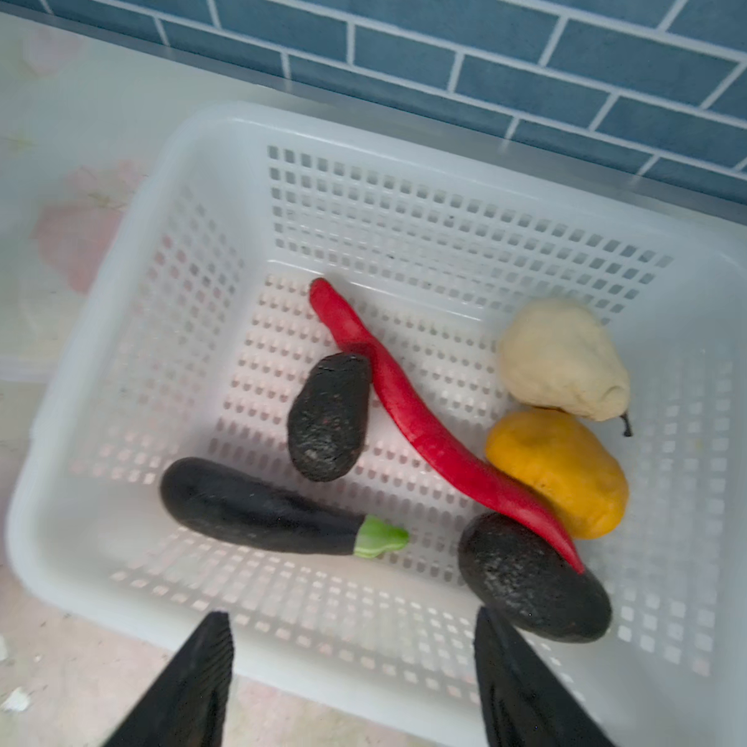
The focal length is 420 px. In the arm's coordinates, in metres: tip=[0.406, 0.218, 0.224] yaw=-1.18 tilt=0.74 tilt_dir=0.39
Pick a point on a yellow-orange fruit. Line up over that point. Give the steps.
Yellow-orange fruit: at (556, 472)
Spot straight below the gripper: (341, 556)
Offset right in the picture: about 0.120 m
Offset up in the picture: about 0.045 m
Picture right, in the arm's axes = (cos(yaw), sin(yaw)) = (cos(-1.18), sin(-1.18)) = (0.381, -0.925)
Picture up, in the arm's axes = (-sin(yaw), cos(yaw)) = (0.925, 0.381)
Move = offset right * picture right + offset up * picture up = 0.120 * (0.381, -0.925) + 0.045 * (0.925, 0.381) = (0.087, -0.094) m
New position = tip + move = (0.406, 0.218) + (0.087, -0.094) = (0.493, 0.124) m
Distance to move = sqrt(0.087^2 + (-0.094)^2) = 0.128 m
Lined up before the move (within 0.02 m)? 0.128 >= 0.02, so no
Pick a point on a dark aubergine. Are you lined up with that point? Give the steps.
Dark aubergine: at (256, 511)
Spot straight below the gripper: (341, 556)
Offset right in the picture: about -0.052 m
Offset up in the picture: about 0.024 m
Picture right, in the arm's axes = (cos(yaw), sin(yaw)) = (cos(-1.18), sin(-1.18)) = (0.381, -0.925)
Picture up, in the arm's axes = (-sin(yaw), cos(yaw)) = (0.925, 0.381)
Move = offset right * picture right + offset up * picture up = -0.052 * (0.381, -0.925) + 0.024 * (0.925, 0.381) = (0.002, 0.057) m
New position = tip + move = (0.406, 0.218) + (0.002, 0.057) = (0.408, 0.275) m
Distance to move = sqrt(0.002^2 + 0.057^2) = 0.057 m
Lined up (within 0.02 m)? 0.057 >= 0.02, so no
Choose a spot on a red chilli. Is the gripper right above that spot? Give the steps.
Red chilli: at (418, 421)
Spot straight below the gripper: (341, 556)
Offset right in the picture: about 0.050 m
Offset up in the picture: about 0.078 m
Picture right, in the arm's axes = (cos(yaw), sin(yaw)) = (cos(-1.18), sin(-1.18)) = (0.381, -0.925)
Picture up, in the arm's axes = (-sin(yaw), cos(yaw)) = (0.925, 0.381)
Move = offset right * picture right + offset up * picture up = 0.050 * (0.381, -0.925) + 0.078 * (0.925, 0.381) = (0.091, -0.017) m
New position = tip + move = (0.406, 0.218) + (0.091, -0.017) = (0.497, 0.201) m
Distance to move = sqrt(0.091^2 + (-0.017)^2) = 0.093 m
Lined up (within 0.02 m)? 0.093 >= 0.02, so no
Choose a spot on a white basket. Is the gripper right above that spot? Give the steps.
White basket: at (389, 157)
Spot straight below the gripper: (341, 556)
Offset right in the picture: about 0.028 m
Offset up in the picture: about 0.209 m
Picture right, in the arm's axes = (cos(yaw), sin(yaw)) = (cos(-1.18), sin(-1.18)) = (0.381, -0.925)
Picture up, in the arm's axes = (-sin(yaw), cos(yaw)) = (0.925, 0.381)
Move = offset right * picture right + offset up * picture up = 0.028 * (0.381, -0.925) + 0.209 * (0.925, 0.381) = (0.204, 0.054) m
New position = tip + move = (0.406, 0.218) + (0.204, 0.054) = (0.610, 0.272) m
Distance to move = sqrt(0.204^2 + 0.054^2) = 0.211 m
Lined up (within 0.02 m)? 0.211 >= 0.02, so no
